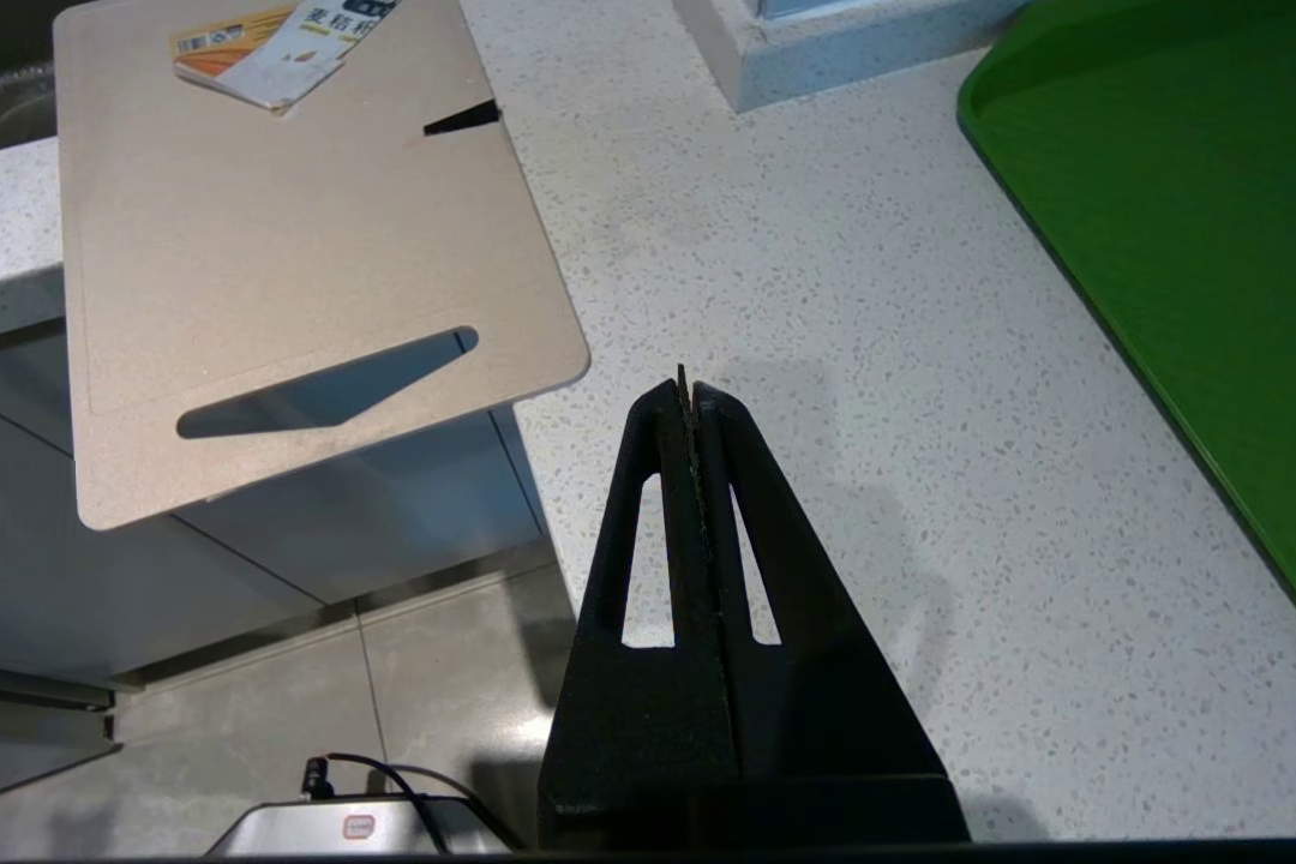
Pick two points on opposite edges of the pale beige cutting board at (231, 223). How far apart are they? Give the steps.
True size ~ 25.8 cm
Endpoints: (64, 277), (507, 135)
Size in the image = sqrt((507 - 64)**2 + (277 - 135)**2) = 465 px
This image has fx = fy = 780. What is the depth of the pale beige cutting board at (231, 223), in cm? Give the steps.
Distance from the camera = focal length * true size / size in the image = 780 * 25.8 / 465 = 43.3 cm
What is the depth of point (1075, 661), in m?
0.32
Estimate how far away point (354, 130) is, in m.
0.46
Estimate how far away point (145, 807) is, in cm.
110.9
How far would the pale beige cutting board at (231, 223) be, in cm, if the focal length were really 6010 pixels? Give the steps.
Distance from the camera = focal length * true size / size in the image = 6010 * 25.8 / 465 = 333.5 cm
